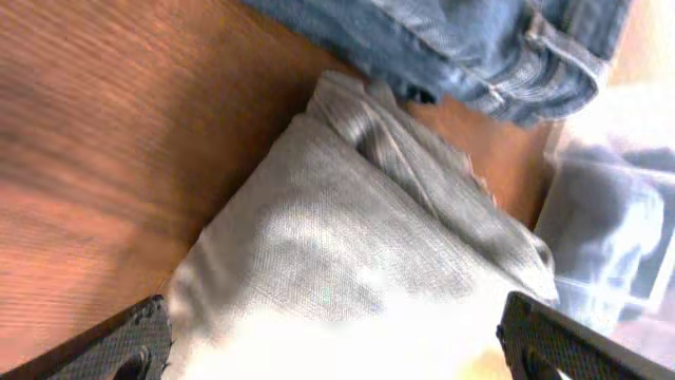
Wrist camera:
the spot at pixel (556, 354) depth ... 2.8 in.
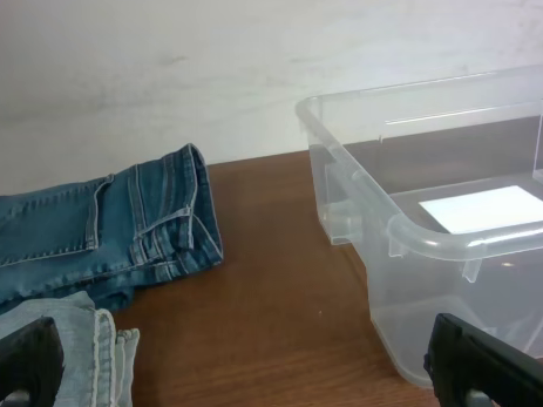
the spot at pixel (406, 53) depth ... 24.3 in.
